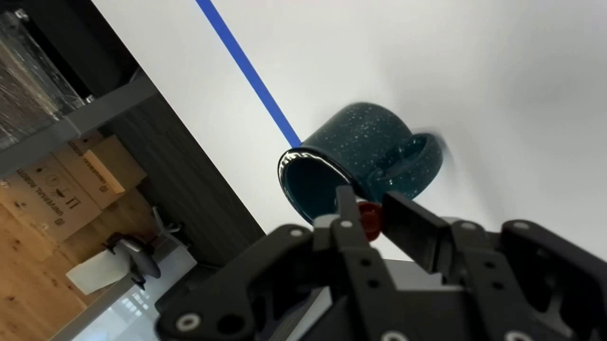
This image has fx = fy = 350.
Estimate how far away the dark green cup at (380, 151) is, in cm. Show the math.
Real size: about 13.9 cm
Edge pixels: (278, 176), (436, 138)
Size in the image = sqrt((436 - 278)^2 + (176 - 138)^2) = 163 px
Depth = focal length * real size / size in the image = 350 * 13.9 / 163 = 29.8 cm
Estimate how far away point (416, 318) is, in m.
0.085
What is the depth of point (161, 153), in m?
3.191
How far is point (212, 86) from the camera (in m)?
0.481
